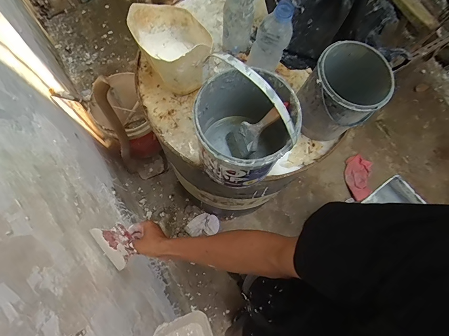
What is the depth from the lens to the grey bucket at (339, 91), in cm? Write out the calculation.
Edges: (336, 41), (336, 138)
True size parallel to the image plane ≈ 20.9 cm
Apparent size = 138 - 41 = 97 px
Focal length ≈ 280 px
Distance = focal length * true size / apparent size = 280 * 20.9 / 97 = 60.3 cm
